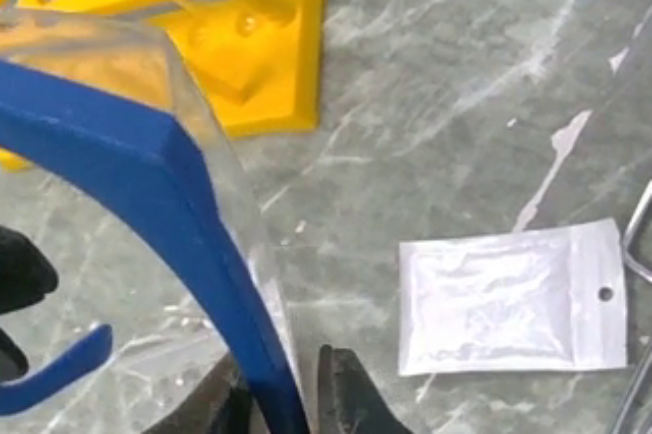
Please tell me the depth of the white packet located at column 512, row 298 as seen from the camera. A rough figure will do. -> I'd estimate 37 cm.
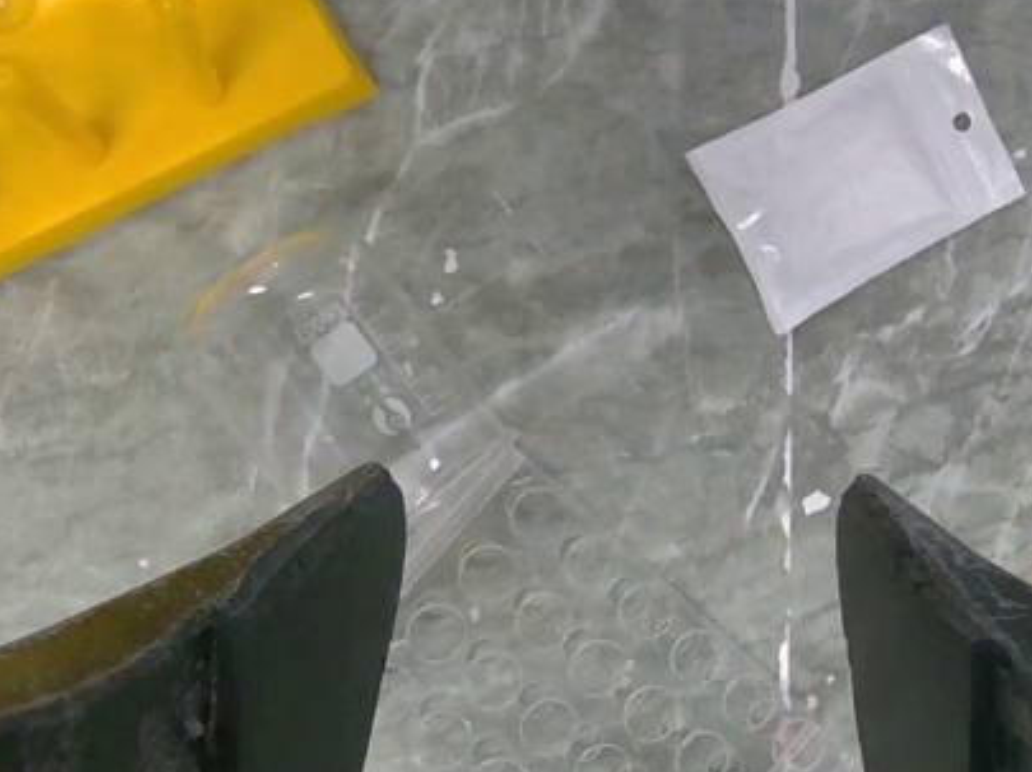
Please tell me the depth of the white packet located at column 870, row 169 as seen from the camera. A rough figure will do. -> I'd estimate 33 cm.
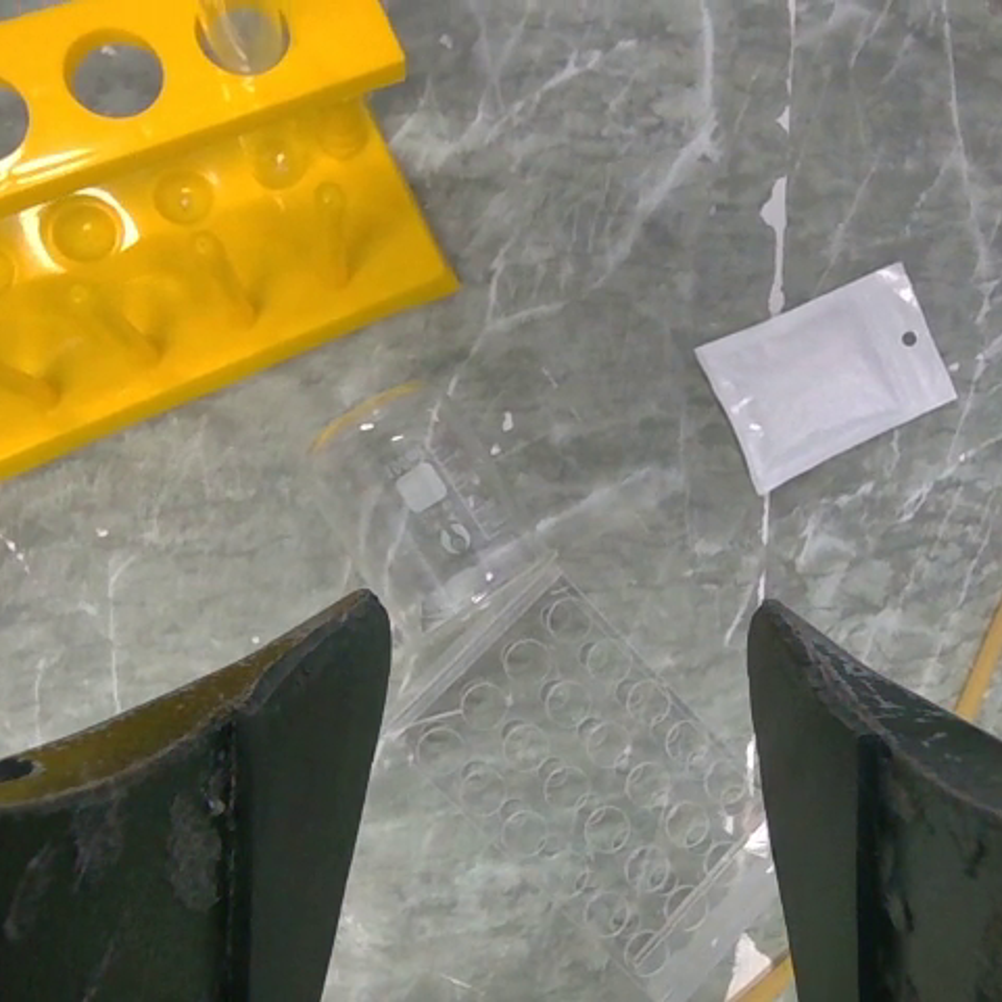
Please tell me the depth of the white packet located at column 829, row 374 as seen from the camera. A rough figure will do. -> I'd estimate 35 cm.
